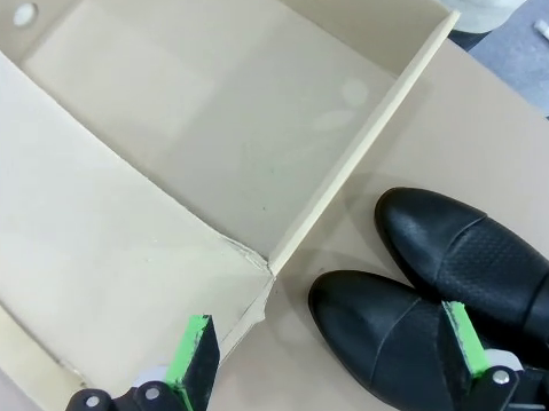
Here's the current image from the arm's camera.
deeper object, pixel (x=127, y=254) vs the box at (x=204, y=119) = box at (x=204, y=119)
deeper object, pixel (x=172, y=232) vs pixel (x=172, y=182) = pixel (x=172, y=182)
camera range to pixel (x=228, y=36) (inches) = 13.4
